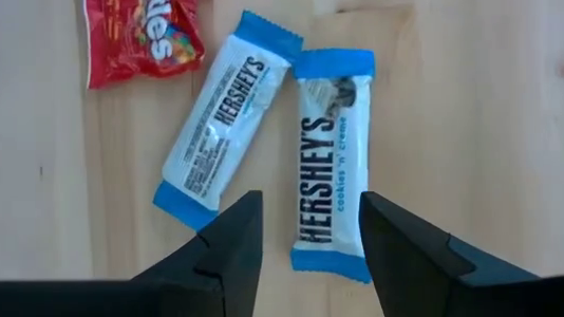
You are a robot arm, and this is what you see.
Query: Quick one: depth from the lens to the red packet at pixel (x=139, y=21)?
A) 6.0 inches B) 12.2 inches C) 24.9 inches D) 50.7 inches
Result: A
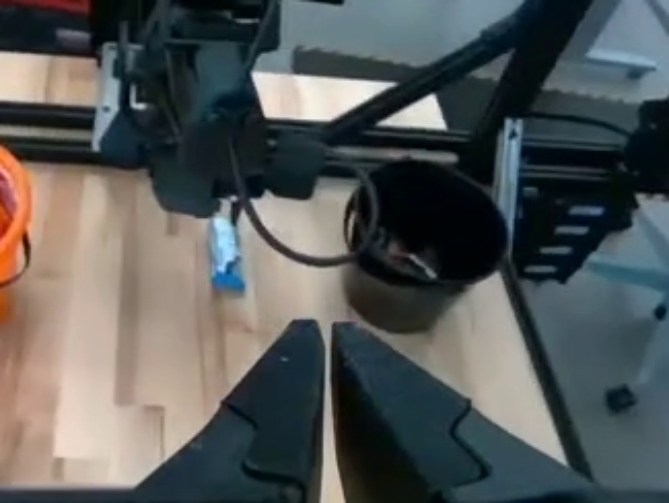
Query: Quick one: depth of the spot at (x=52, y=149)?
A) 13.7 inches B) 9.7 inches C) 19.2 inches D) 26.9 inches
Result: D
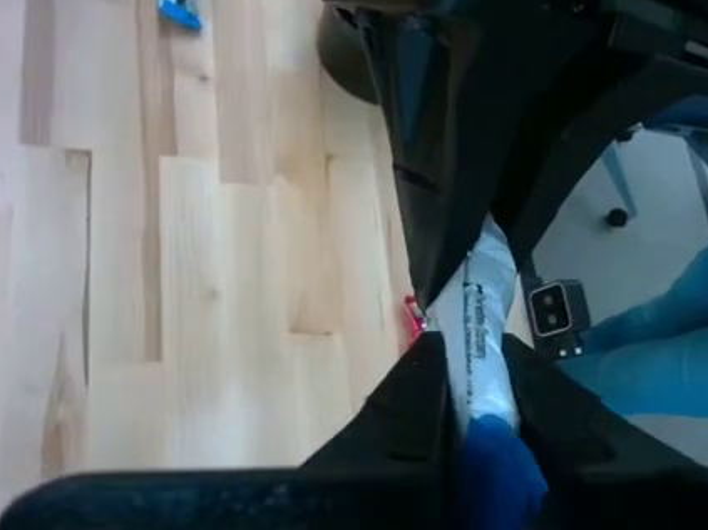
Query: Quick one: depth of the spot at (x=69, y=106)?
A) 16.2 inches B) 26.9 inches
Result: A
